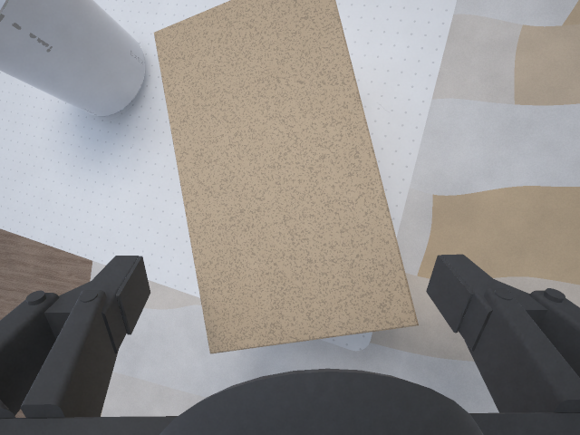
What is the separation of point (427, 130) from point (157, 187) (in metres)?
0.200

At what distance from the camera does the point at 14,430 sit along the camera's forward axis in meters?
0.057

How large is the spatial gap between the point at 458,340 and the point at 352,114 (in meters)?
0.154

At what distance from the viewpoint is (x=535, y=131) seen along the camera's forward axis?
0.654 feet

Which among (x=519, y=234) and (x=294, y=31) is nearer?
(x=294, y=31)

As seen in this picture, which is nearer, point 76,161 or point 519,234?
point 519,234

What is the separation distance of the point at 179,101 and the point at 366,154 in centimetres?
9.4

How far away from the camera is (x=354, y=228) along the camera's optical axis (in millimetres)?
133

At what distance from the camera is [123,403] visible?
236 mm

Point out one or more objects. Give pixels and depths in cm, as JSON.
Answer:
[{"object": "box", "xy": [279, 177], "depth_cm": 14.0}, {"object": "can", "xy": [45, 46], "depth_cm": 17.3}]

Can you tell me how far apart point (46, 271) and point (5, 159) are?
1.344 metres

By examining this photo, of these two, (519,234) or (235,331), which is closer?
(235,331)

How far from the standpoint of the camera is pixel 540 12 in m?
0.203

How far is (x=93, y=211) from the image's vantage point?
0.825 feet

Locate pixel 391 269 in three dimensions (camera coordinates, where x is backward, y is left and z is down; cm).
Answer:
(-13.0, -4.0, 2.1)

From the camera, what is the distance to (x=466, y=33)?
0.210 m

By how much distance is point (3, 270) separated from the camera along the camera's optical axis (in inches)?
53.05

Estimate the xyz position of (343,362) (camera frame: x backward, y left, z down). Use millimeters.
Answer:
(-210, -34, 96)
